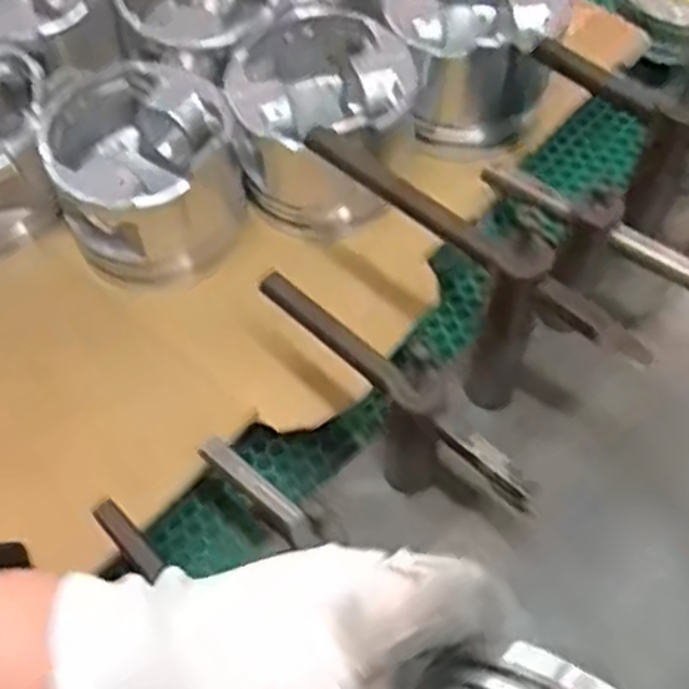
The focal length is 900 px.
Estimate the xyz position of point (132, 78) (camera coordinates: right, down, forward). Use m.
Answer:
(-0.118, -0.147, 0.500)

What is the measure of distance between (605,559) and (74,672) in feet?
0.80

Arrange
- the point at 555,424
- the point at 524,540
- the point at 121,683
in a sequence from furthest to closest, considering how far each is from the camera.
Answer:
1. the point at 555,424
2. the point at 524,540
3. the point at 121,683

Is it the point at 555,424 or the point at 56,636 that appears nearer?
the point at 56,636

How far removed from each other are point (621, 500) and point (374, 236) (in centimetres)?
20.4

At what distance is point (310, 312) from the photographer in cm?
39.2

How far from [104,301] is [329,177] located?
0.15m

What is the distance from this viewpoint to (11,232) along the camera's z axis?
50.8 cm

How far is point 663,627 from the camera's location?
376 millimetres

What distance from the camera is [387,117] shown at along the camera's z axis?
1.552 feet

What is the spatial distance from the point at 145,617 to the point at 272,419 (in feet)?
0.74

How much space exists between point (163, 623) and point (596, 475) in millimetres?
246

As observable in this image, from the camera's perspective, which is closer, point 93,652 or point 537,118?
point 93,652

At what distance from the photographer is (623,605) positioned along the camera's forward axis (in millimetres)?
380

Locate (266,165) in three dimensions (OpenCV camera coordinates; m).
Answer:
(-0.044, -0.099, 0.504)

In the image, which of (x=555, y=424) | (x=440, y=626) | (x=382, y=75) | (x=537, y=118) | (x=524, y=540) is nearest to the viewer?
(x=440, y=626)

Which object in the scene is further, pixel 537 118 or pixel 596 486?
pixel 537 118

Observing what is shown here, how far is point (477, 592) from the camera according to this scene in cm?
25.9

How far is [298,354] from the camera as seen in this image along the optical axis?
47.5 cm

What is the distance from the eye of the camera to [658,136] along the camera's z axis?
0.44 m

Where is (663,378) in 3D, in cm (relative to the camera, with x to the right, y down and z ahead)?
(15.7, 1.7, 45.6)

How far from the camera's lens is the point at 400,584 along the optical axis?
0.25 metres

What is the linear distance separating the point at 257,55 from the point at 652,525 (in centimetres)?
32.6
